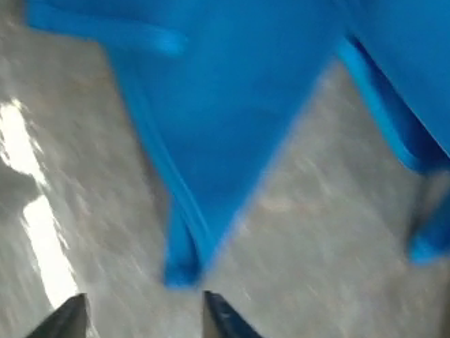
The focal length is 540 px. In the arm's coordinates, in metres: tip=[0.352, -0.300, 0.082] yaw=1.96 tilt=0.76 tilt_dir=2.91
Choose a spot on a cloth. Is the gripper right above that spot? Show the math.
Cloth: at (431, 33)
Spot straight below the gripper: (57, 243)
Offset right in the picture ≈ 0.189 m
Offset up in the picture ≈ 0.082 m
Picture right, in the arm's axes = (cos(yaw), sin(yaw)) = (cos(1.96), sin(1.96)) = (-0.379, 0.925)
Picture up, in the arm's axes = (-sin(yaw), cos(yaw)) = (-0.925, -0.379)
Move = offset right · picture right + offset up · picture up = 0.189 · (-0.379, 0.925) + 0.082 · (-0.925, -0.379) = (-0.147, 0.144) m
Goal = tip + move = (0.352, -0.300) + (-0.147, 0.144) = (0.205, -0.156) m
Length of the move = √((-0.147)² + 0.144²) = 0.206 m
Lined up (within 0.02 m)? 0.206 ≥ 0.02, so no
